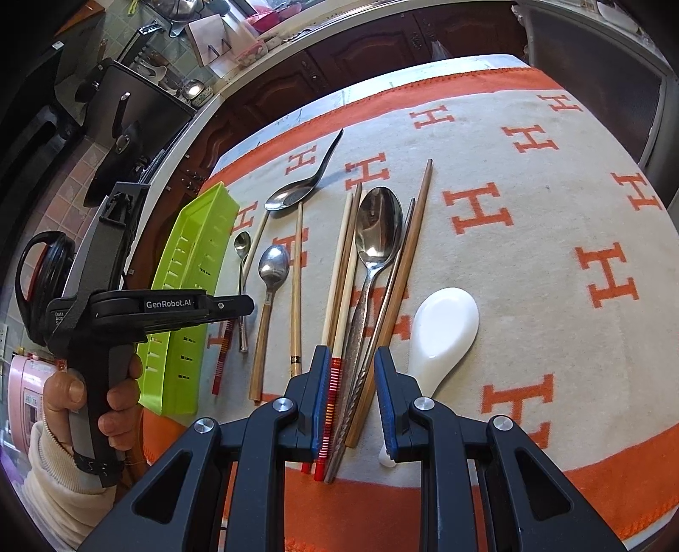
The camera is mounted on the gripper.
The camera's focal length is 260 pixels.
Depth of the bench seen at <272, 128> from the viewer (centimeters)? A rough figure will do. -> 44 centimeters.
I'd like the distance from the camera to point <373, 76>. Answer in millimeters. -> 660 millimeters.
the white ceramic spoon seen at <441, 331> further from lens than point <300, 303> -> No.
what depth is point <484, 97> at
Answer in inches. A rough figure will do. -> 9 inches.
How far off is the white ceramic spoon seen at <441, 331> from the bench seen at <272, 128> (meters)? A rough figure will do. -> 0.51 meters.
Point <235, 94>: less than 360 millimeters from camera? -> No.
